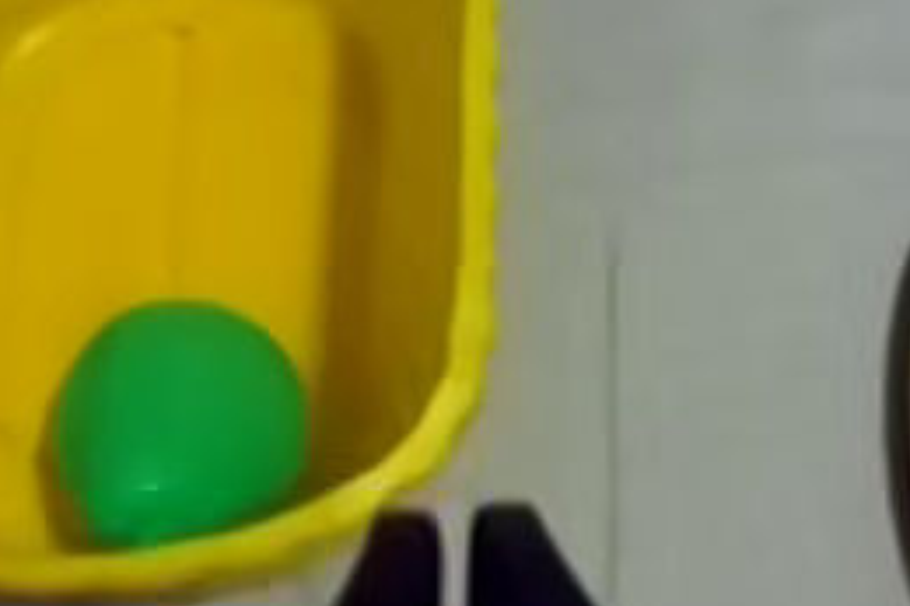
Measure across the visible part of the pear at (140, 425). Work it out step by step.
True span ~ 7.0 cm
Endpoints: (50, 425), (306, 425)
Span in pixels = 306 - 50 = 256 px
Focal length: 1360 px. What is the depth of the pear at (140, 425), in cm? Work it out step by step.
Depth = focal length * true span / span in pixels = 1360 * 7.0 / 256 = 37.2 cm
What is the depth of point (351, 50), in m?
0.435
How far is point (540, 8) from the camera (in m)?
0.461
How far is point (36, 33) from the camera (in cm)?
44.1
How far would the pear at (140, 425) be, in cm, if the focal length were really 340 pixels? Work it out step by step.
Depth = focal length * true span / span in pixels = 340 * 7.0 / 256 = 9.3 cm
